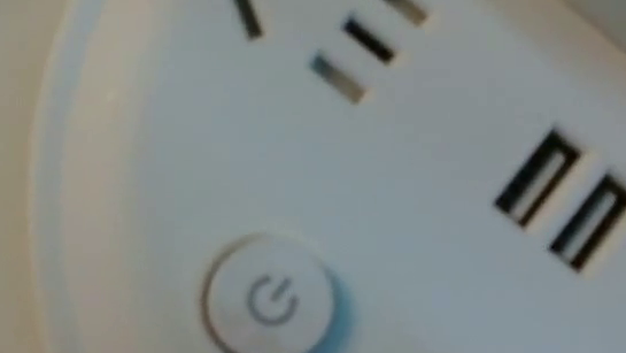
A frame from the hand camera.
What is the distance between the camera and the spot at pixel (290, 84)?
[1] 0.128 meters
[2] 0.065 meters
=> 1
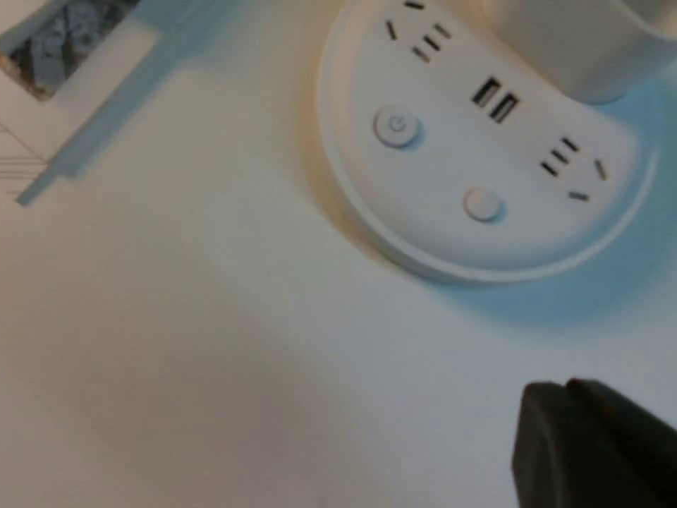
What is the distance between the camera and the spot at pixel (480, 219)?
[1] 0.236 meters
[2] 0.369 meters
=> 1
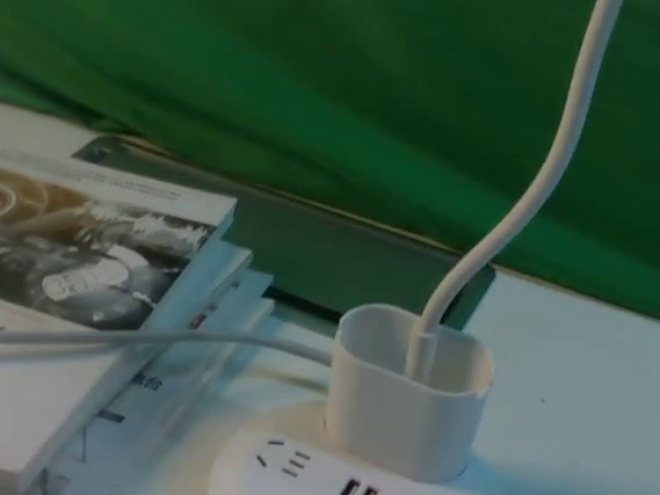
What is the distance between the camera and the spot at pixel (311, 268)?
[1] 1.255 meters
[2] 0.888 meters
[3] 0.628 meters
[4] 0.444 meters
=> 3
